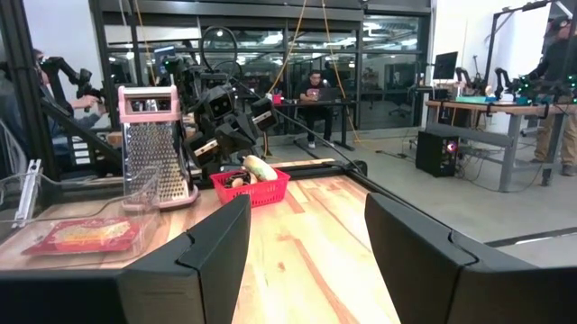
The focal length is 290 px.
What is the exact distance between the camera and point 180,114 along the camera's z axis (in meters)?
0.610

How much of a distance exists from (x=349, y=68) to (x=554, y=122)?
8.966 ft

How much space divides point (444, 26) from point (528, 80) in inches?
82.69

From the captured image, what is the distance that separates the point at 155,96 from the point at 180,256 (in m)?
0.614

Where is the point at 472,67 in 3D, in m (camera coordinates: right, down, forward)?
(2.770, -1.393, 4.335)

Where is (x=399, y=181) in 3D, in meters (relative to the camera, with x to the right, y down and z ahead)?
(1.281, 0.237, 3.327)

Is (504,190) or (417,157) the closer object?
(504,190)

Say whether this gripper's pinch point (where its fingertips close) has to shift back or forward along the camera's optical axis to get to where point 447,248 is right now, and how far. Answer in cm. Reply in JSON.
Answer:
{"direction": "back", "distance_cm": 4.3}

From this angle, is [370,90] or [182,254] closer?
[182,254]

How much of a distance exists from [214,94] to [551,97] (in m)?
3.701

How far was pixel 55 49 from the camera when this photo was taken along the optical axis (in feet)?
10.466

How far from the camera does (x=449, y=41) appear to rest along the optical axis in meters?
4.640

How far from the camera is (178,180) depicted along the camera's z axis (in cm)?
62.1

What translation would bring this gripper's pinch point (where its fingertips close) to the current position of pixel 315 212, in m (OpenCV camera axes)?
(0.049, 0.088, 0.490)

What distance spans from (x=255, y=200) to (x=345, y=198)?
20.5cm

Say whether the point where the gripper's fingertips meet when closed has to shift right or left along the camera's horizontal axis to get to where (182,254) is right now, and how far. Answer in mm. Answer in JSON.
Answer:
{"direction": "left", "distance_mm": 33}

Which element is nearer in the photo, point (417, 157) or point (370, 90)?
point (417, 157)

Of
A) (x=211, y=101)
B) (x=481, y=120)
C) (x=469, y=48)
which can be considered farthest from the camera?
(x=469, y=48)

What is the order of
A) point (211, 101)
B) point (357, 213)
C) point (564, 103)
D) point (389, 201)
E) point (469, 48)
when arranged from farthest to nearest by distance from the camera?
1. point (469, 48)
2. point (564, 103)
3. point (357, 213)
4. point (211, 101)
5. point (389, 201)

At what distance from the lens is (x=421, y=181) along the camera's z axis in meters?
3.303

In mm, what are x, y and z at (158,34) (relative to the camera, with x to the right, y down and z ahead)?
(-1730, -1694, 3924)

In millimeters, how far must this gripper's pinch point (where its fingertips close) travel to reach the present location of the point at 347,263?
359

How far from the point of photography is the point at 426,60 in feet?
16.632

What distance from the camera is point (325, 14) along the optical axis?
447.3 cm

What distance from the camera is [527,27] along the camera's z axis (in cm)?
367.3

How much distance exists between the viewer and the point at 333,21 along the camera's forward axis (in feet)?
14.949

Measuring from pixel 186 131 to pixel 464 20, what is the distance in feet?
17.114
